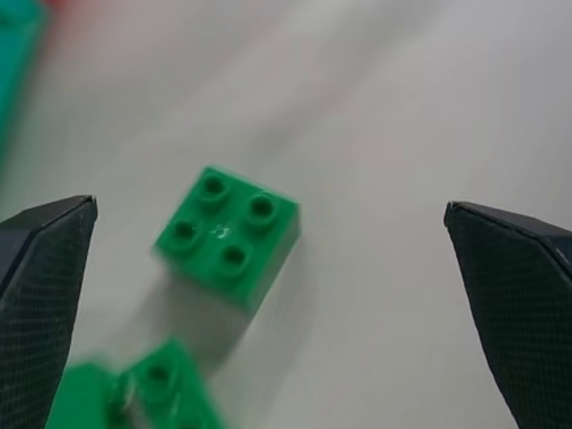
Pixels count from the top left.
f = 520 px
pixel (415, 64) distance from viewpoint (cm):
20
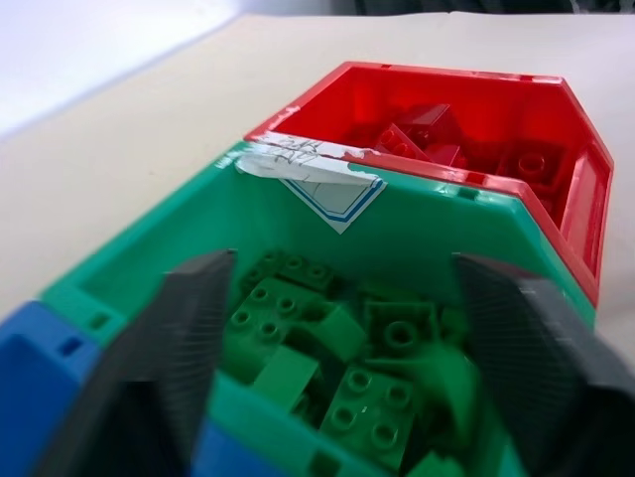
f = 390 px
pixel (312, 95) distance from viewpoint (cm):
24
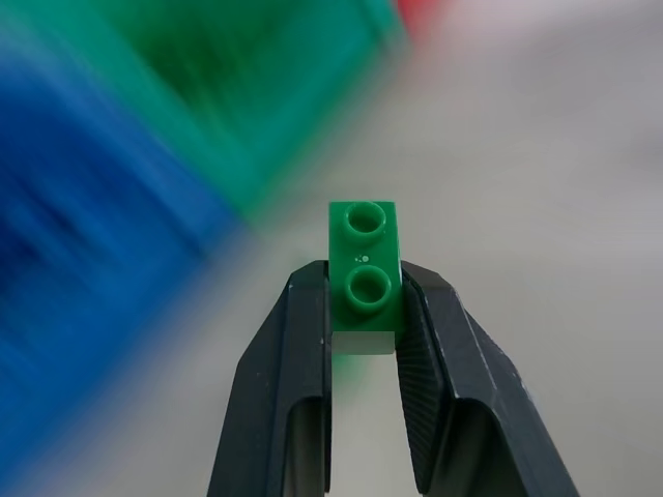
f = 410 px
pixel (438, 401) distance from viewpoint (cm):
6
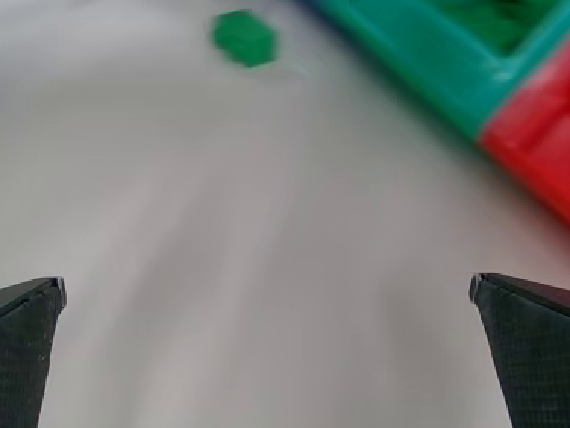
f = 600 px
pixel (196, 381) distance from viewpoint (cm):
17
